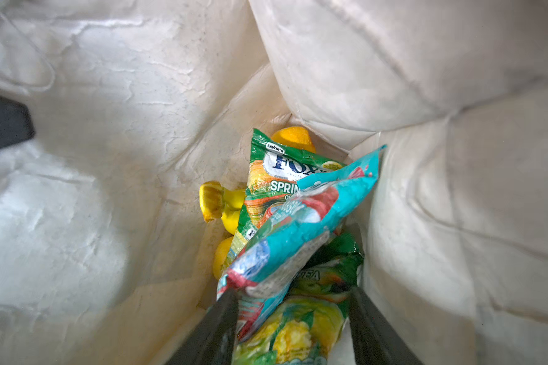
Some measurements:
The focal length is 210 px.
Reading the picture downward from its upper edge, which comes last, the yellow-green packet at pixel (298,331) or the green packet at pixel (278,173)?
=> The yellow-green packet
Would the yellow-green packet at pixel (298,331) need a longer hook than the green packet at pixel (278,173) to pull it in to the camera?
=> No
